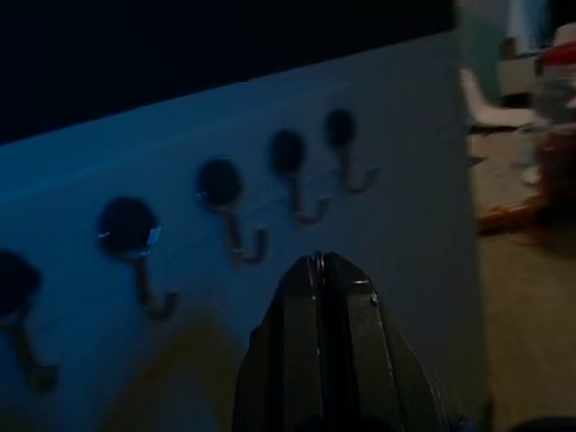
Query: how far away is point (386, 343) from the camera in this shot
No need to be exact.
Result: 8 cm.
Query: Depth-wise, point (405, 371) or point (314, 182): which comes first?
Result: Point (405, 371).
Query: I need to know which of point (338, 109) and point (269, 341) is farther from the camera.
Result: Point (338, 109).
